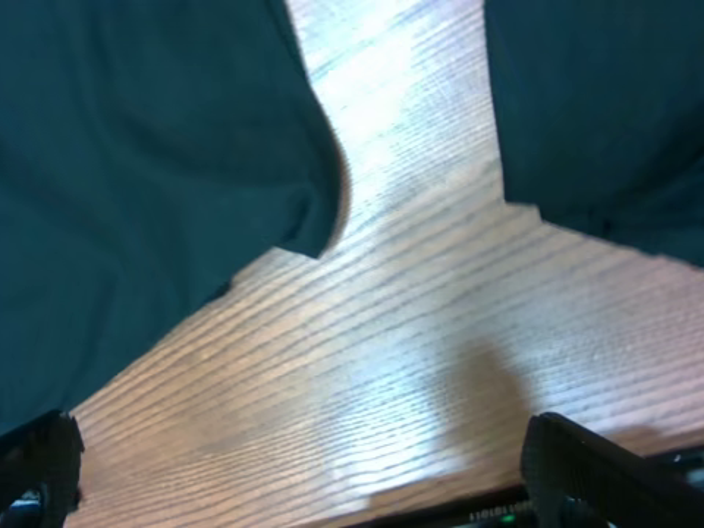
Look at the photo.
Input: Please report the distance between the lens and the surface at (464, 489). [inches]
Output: around 11.8 inches
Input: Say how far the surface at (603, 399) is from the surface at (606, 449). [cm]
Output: around 25.3 centimetres
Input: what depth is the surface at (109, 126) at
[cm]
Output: around 29.7 centimetres
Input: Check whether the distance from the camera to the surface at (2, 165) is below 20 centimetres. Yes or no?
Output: no
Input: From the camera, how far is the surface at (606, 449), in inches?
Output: around 3.1 inches
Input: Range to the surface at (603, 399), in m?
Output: around 0.300 metres
